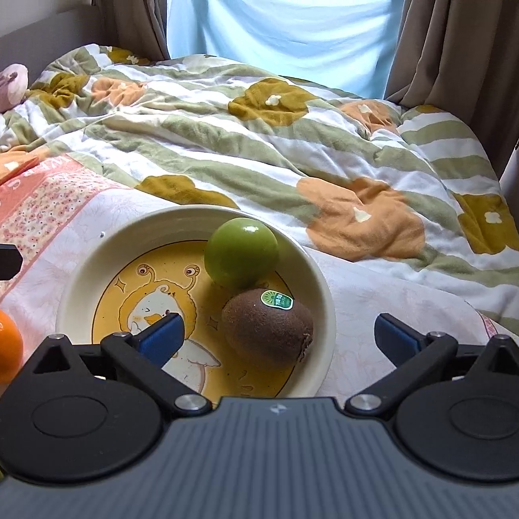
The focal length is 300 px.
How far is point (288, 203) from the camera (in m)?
0.569
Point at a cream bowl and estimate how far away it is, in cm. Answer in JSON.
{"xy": [72, 279], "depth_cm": 18.9}
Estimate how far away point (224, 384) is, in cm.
18.5
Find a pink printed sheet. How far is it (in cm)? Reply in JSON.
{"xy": [392, 296], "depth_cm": 25.4}
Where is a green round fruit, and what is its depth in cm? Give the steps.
Pixel: (240, 254)
Edges: (210, 277), (270, 230)
Apparent span = sqrt((270 - 210)**2 + (277 - 230)**2) = 76 px
True span ~ 5.6 cm
Depth = focal length * true span / apparent span = 300 * 5.6 / 76 = 22.1 cm
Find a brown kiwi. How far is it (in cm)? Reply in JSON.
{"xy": [266, 325], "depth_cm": 17.8}
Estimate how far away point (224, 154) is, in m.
0.701
